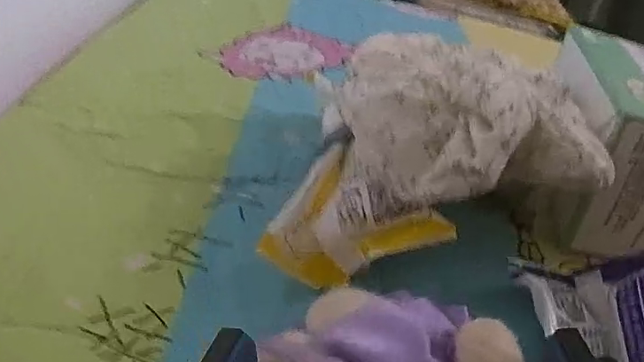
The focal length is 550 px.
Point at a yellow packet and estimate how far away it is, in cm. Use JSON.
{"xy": [337, 223], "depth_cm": 16.3}
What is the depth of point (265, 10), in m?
0.353
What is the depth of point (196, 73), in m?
0.267
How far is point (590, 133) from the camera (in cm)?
17.3
